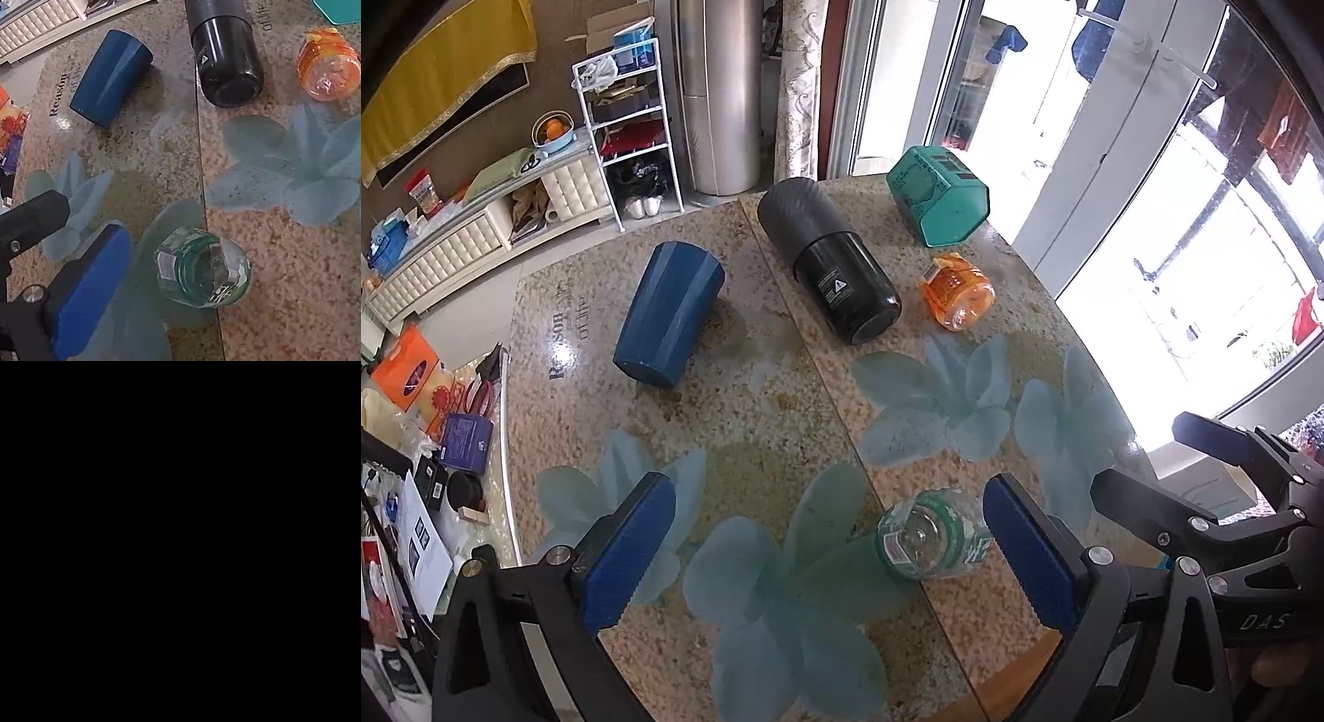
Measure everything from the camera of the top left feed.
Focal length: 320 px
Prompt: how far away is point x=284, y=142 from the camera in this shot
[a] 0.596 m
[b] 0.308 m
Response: [b]

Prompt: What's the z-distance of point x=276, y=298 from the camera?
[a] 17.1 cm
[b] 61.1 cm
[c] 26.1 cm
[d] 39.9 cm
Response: [c]

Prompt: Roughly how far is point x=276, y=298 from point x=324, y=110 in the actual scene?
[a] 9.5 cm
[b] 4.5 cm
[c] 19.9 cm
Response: [c]

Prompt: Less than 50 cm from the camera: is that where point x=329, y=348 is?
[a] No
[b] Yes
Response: [b]

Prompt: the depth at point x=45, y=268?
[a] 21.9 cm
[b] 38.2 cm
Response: [b]

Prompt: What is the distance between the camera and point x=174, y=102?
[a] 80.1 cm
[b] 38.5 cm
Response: [b]

